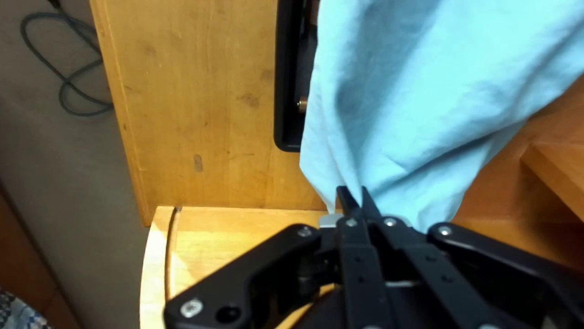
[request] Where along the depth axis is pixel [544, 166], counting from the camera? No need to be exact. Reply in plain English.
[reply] The depth is 291mm.
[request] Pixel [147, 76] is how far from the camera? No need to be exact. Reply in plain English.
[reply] The depth is 260mm.
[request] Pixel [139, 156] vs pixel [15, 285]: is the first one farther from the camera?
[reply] no
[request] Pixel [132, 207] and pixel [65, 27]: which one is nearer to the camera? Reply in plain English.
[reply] Looks like pixel [65, 27].
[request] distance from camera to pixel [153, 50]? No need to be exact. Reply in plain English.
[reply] It's roughly 247mm from the lens.
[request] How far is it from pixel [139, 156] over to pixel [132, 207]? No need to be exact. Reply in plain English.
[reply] roughly 1210mm
